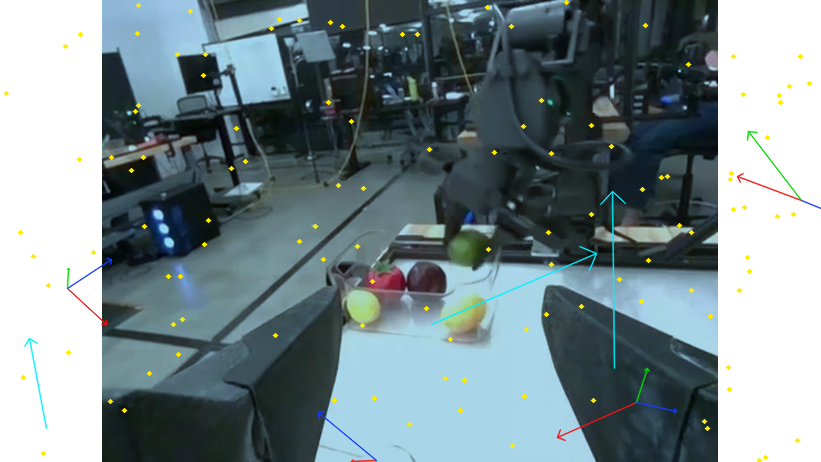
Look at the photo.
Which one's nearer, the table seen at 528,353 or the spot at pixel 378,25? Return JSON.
{"answer": "table seen at 528,353"}
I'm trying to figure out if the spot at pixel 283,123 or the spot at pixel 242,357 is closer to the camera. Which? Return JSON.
{"answer": "spot at pixel 242,357"}
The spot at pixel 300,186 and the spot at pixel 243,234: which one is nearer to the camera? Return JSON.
{"answer": "spot at pixel 243,234"}
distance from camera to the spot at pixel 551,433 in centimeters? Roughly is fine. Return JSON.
{"answer_cm": 45}
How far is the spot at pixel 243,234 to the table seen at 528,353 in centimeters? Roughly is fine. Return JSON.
{"answer_cm": 339}
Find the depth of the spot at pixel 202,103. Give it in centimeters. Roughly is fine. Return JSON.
{"answer_cm": 372}
